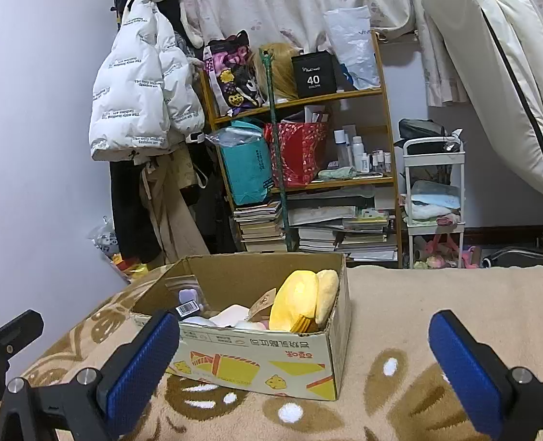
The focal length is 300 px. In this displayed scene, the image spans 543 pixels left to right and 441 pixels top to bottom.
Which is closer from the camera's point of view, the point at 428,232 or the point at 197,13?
the point at 428,232

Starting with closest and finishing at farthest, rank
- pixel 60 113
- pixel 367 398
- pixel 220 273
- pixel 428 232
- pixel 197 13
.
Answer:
pixel 367 398, pixel 220 273, pixel 428 232, pixel 60 113, pixel 197 13

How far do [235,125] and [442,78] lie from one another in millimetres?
817

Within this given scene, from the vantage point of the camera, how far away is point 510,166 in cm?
65.8

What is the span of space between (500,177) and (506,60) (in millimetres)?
815

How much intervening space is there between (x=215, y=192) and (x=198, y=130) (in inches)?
13.53

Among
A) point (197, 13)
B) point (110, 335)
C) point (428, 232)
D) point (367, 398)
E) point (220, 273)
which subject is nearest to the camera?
point (367, 398)

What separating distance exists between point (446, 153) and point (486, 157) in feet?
1.70

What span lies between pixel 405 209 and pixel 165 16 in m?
1.29

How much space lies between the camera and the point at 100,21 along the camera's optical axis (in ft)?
3.73

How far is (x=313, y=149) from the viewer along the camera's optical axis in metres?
1.10

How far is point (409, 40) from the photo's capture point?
0.96m

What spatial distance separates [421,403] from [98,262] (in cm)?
140.5

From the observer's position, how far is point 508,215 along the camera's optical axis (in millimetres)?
1074

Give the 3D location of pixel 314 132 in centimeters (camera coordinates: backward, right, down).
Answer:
(-107.2, 15.5, -33.1)

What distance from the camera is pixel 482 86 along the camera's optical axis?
633 mm

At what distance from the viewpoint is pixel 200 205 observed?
133.8 cm

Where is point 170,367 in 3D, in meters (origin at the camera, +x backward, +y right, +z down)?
(-0.346, -0.138, 0.193)

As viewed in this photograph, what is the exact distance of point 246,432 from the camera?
259 millimetres

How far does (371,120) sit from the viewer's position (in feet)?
3.90

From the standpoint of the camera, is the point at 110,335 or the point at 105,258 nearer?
the point at 110,335

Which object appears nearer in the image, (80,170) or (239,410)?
(239,410)

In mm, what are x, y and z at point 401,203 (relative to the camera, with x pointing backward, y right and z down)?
(-986, 459, -62)
